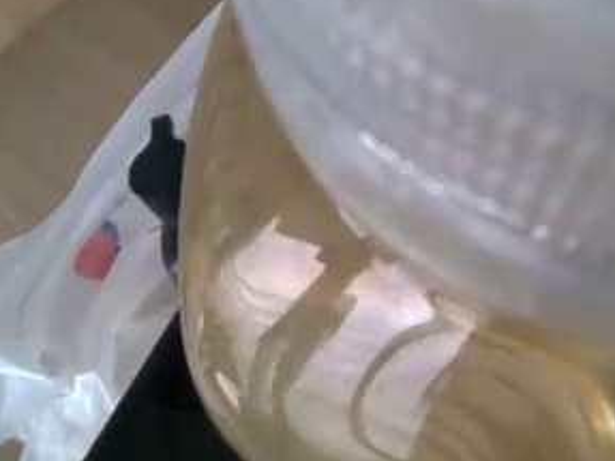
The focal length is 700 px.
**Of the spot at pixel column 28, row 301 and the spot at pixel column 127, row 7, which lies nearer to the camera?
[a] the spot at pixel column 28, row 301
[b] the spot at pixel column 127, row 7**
a

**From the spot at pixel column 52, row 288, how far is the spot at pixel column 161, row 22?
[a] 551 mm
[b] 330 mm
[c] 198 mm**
b

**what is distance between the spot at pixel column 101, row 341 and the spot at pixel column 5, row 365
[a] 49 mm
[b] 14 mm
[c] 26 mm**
a

